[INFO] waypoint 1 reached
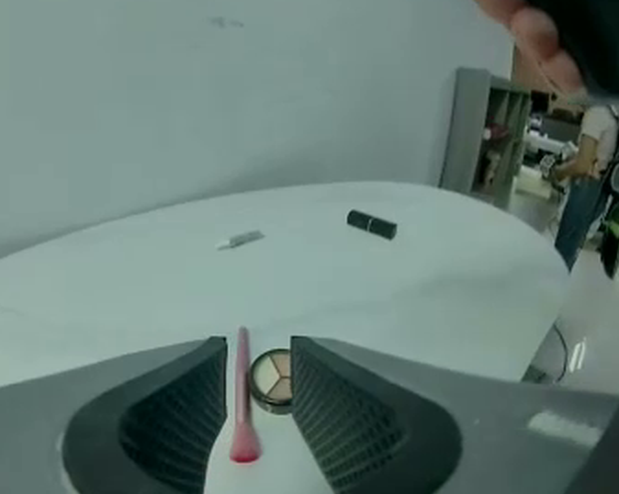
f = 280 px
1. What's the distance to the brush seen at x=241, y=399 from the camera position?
206 millimeters
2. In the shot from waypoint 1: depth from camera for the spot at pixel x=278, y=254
370 millimeters
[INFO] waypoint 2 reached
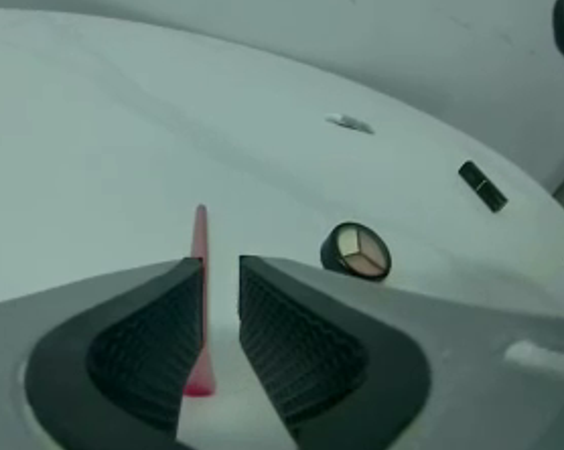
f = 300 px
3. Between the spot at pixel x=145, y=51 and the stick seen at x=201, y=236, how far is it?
284 millimeters
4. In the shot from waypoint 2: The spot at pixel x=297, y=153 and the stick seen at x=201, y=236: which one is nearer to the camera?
The stick seen at x=201, y=236
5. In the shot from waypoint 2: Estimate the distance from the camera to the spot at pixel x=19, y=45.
237 millimeters
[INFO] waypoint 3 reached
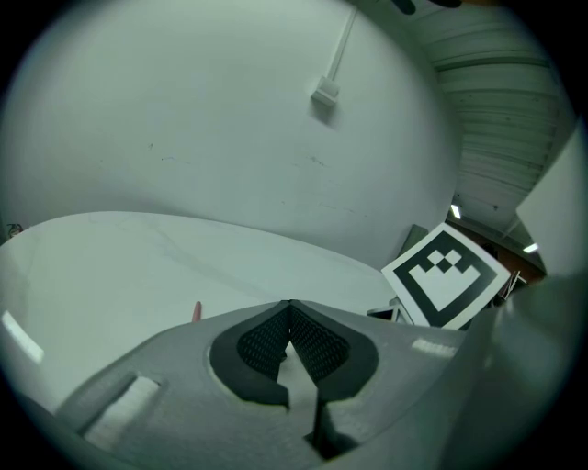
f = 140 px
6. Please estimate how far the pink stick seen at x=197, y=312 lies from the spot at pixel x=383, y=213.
917 millimeters
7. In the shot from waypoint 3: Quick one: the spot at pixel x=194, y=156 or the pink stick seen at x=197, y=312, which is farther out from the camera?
The spot at pixel x=194, y=156
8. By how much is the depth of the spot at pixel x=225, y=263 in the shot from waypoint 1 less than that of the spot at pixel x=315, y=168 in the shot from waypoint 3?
164 millimeters
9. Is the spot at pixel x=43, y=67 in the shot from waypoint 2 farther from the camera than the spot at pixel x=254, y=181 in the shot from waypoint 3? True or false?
False
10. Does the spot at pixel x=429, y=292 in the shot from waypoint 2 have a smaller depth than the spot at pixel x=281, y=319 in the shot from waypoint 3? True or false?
False
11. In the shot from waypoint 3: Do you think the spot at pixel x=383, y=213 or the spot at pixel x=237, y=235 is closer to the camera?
The spot at pixel x=237, y=235
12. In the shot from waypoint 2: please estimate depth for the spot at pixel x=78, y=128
214 millimeters
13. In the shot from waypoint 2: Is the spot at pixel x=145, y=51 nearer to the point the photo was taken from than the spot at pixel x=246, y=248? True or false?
False
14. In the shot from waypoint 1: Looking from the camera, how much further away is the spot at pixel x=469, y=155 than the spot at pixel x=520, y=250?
676 millimeters
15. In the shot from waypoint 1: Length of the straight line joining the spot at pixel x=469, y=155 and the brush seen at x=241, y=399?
1238 millimeters
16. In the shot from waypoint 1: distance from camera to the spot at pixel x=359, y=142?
726 millimeters
